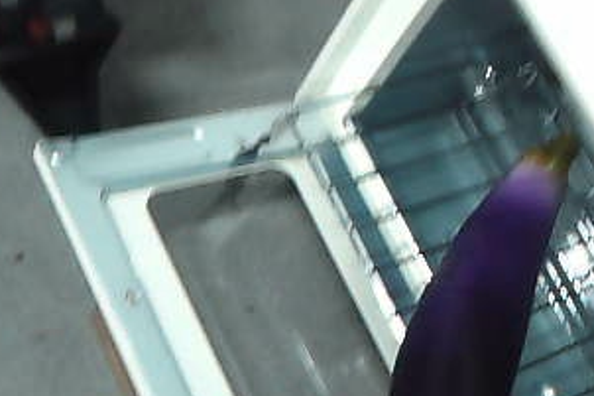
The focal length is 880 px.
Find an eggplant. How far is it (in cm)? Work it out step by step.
Pixel: (475, 320)
Edge pixels: (424, 291), (530, 320)
Apparent span = √((530 - 424)² + (320 - 291)²) = 110 px
True span ≈ 4.8 cm
Distance from the camera = focal length × true span / apparent span = 880 × 4.8 / 110 = 38.4 cm
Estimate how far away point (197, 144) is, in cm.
41.0
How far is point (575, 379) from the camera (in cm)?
44.6
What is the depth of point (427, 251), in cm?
45.6
